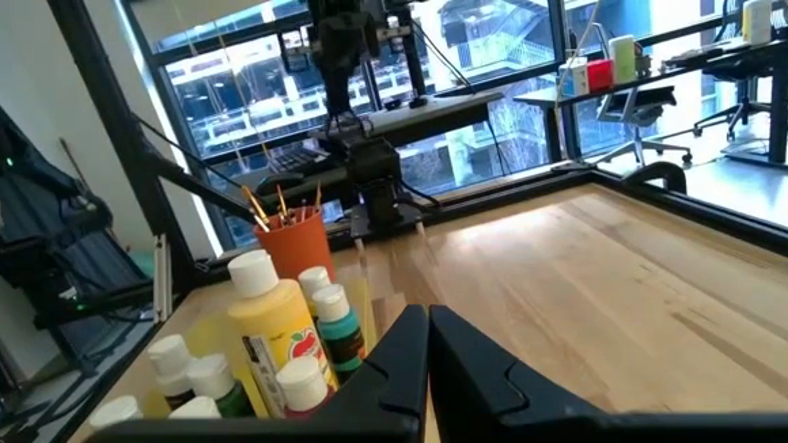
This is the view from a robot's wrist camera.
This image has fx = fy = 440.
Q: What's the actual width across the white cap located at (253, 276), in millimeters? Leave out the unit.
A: 26
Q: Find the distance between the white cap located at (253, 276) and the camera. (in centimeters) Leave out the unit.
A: 27.2
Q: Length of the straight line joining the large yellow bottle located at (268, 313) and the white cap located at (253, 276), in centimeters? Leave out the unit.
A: 2.4
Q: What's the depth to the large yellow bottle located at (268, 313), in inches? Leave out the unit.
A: 10.7
